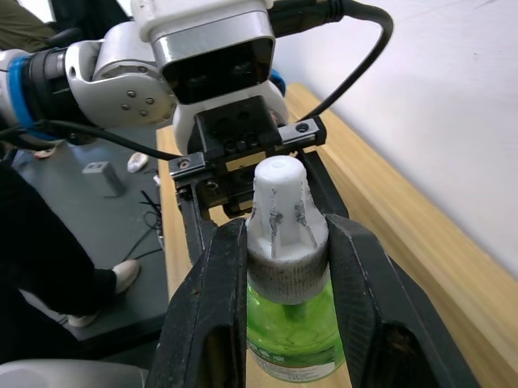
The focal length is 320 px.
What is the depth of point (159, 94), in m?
0.200
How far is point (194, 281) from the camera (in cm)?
6.8
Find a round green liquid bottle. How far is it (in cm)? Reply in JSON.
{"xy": [294, 339], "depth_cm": 10.5}
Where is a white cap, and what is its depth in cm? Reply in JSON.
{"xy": [288, 272], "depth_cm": 8.9}
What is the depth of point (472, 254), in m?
0.275
